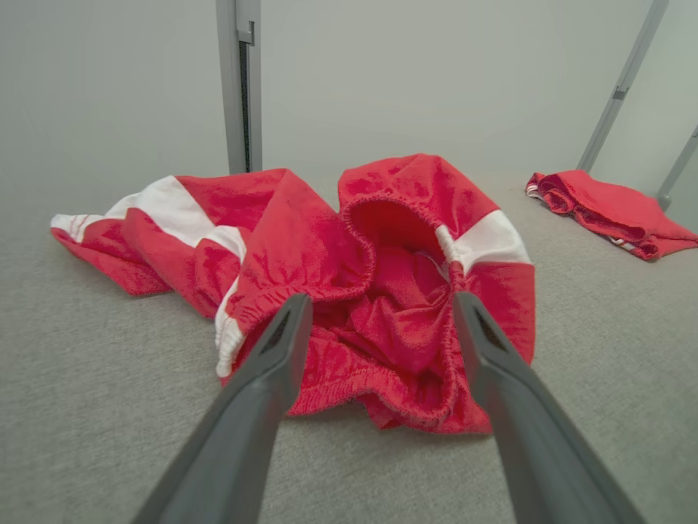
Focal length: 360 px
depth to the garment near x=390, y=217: 0.20 meters.
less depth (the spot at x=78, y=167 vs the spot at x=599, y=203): The spot at x=599, y=203.
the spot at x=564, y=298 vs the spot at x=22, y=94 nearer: The spot at x=564, y=298.
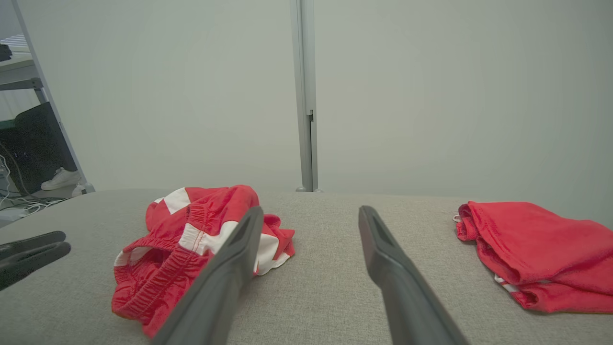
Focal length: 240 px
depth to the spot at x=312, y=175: 0.83 meters.
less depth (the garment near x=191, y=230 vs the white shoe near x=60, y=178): The garment.
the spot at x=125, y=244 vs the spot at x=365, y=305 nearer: The spot at x=365, y=305.
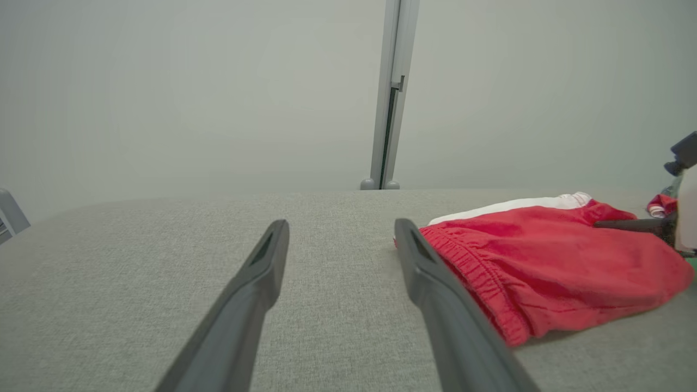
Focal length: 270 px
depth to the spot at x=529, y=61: 0.62 meters.
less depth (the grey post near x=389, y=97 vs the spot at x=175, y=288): The spot at x=175, y=288.
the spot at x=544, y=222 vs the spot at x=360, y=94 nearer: The spot at x=544, y=222.
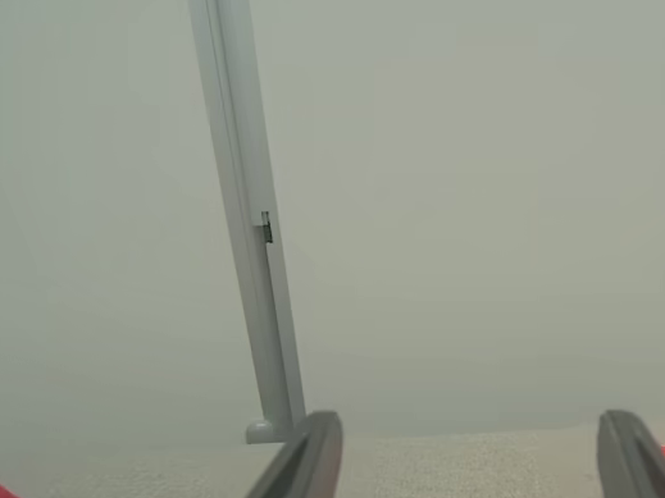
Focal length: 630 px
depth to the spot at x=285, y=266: 0.77 meters.
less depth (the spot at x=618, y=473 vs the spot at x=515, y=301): The spot at x=618, y=473.
